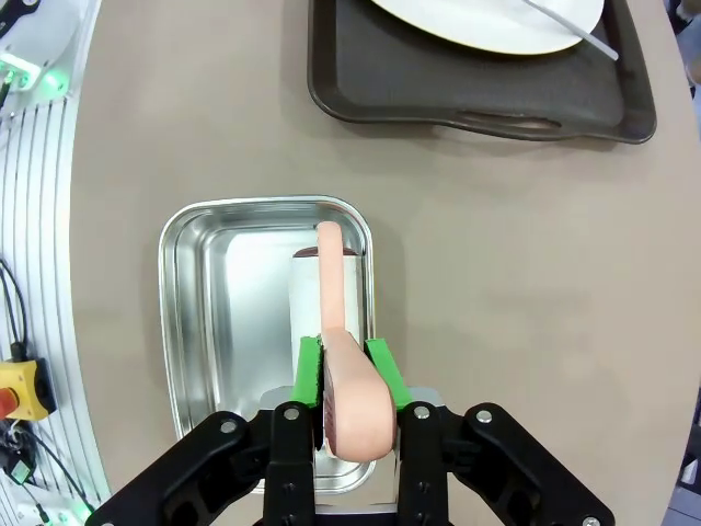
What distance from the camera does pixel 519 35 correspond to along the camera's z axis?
0.246 m

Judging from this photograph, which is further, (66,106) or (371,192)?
(66,106)

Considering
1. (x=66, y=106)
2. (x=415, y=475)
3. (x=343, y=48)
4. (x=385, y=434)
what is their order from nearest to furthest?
(x=415, y=475) → (x=385, y=434) → (x=343, y=48) → (x=66, y=106)

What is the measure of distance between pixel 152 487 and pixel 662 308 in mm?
384

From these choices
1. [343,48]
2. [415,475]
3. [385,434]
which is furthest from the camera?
[343,48]

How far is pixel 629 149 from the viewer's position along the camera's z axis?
10.72 inches

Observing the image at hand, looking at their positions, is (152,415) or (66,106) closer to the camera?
(152,415)

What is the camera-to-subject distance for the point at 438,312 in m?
0.276

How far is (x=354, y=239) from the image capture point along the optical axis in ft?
0.765

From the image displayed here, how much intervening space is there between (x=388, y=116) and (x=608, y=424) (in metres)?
0.316

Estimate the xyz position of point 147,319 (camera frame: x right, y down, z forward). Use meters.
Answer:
(-0.158, 0.039, 0.273)

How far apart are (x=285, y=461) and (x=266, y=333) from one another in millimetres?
196

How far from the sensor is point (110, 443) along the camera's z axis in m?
0.276

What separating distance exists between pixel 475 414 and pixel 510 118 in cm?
23.8

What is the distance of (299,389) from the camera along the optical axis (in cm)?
11.7

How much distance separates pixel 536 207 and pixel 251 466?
0.859 feet

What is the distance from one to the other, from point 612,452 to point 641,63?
348 millimetres

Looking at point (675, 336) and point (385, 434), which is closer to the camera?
point (385, 434)

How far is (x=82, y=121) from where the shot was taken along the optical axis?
0.266 m

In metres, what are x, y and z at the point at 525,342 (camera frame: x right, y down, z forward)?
(0.130, 0.056, 0.277)

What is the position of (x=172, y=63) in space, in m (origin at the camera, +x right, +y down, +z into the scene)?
(-0.146, -0.166, 0.266)

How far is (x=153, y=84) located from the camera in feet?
0.875

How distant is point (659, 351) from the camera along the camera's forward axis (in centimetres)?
28.0
